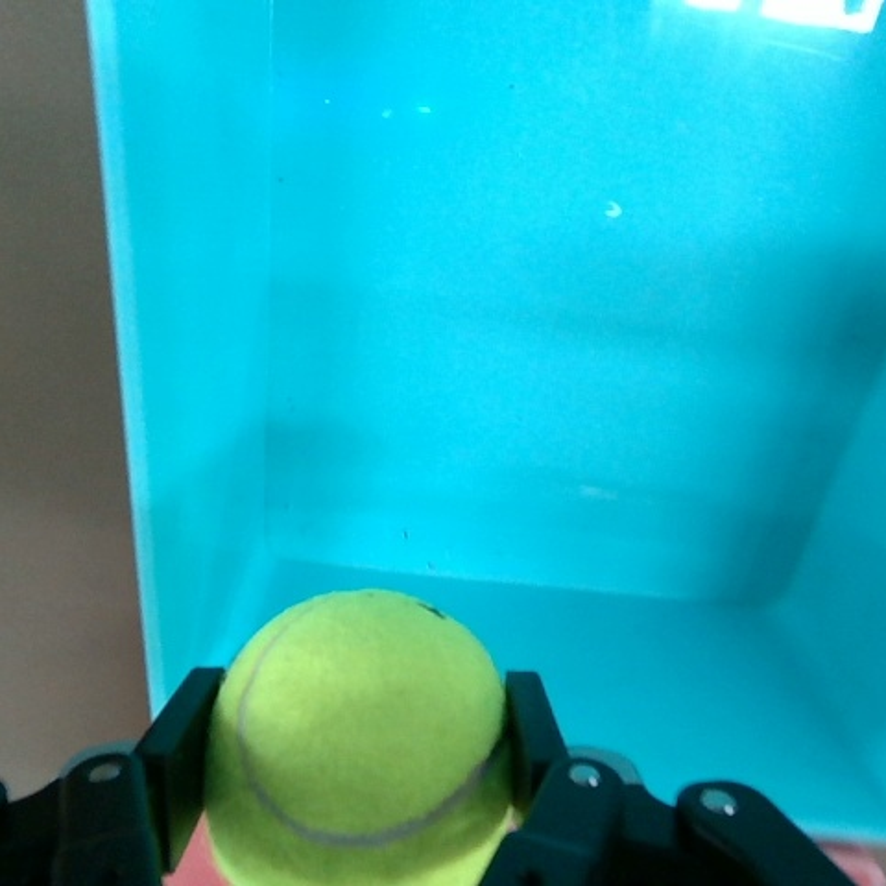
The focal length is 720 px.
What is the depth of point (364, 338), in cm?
25.8
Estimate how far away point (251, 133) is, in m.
0.210
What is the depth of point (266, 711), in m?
0.130
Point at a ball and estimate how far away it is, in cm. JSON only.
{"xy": [362, 733], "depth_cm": 12.8}
